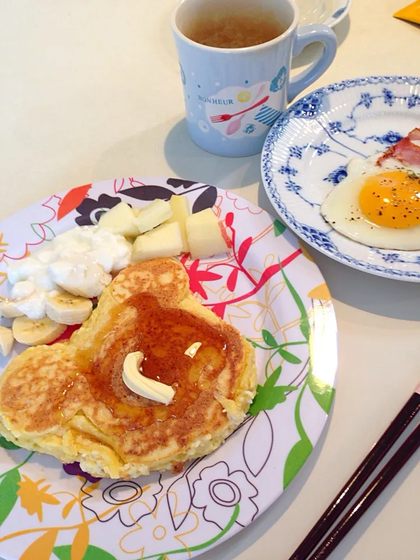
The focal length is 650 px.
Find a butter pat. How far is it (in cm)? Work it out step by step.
Pixel: (144, 381)
Edge pixels: (124, 361), (168, 403)
Size in pixels = √((168 - 124)² + (403 - 361)²) = 61 px
True size ≈ 3.2 cm
Depth = focal length × true size / size in pixels = 650 × 3.2 / 61 = 34.1 cm
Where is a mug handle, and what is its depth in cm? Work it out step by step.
Pixel: (319, 63)
Edge pixels: (289, 102), (324, 25)
Size in pixels = √((324 - 289)² + (102 - 25)²) = 85 px
True size ≈ 5.6 cm
Depth = focal length × true size / size in pixels = 650 × 5.6 / 85 = 42.8 cm
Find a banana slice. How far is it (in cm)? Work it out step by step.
Pixel: (36, 331)
Edge pixels: (12, 330), (63, 331)
Size in pixels = √((63 - 12)² + (331 - 330)²) = 51 px
True size ≈ 3.0 cm
Depth = focal length × true size / size in pixels = 650 × 3.0 / 51 = 38.2 cm
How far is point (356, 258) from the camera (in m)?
0.38
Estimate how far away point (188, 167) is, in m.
0.47
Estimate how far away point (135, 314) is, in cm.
37.5
